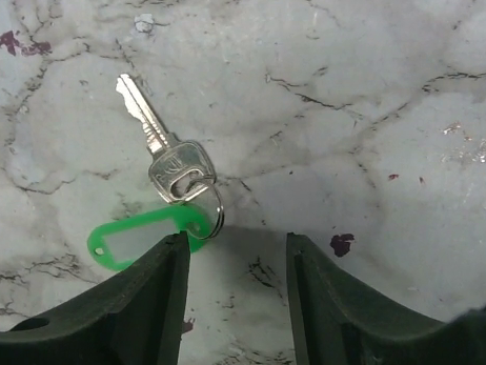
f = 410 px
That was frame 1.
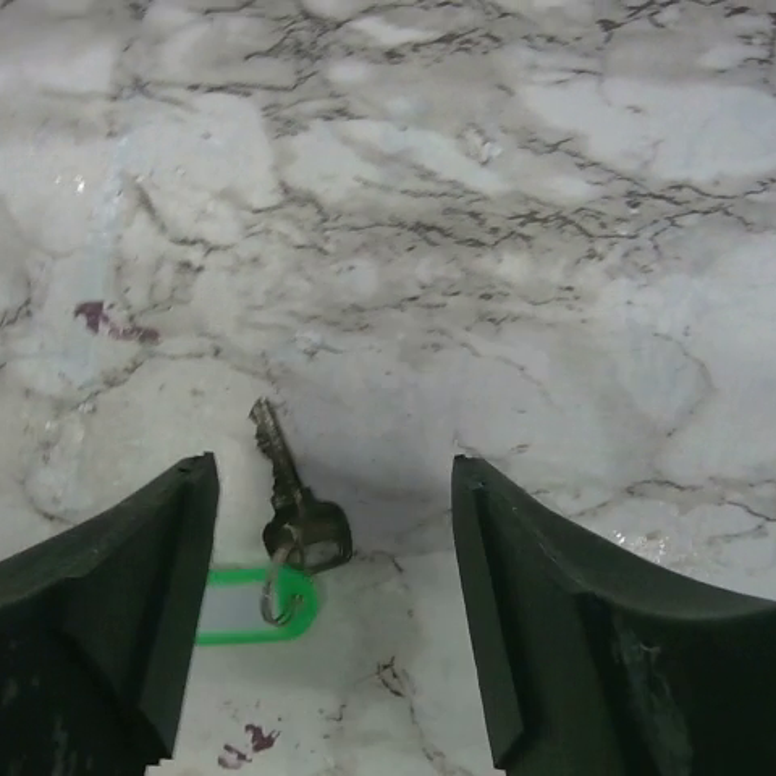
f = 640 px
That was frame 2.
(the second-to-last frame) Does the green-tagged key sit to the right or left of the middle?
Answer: left
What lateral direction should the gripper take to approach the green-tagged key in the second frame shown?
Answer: left
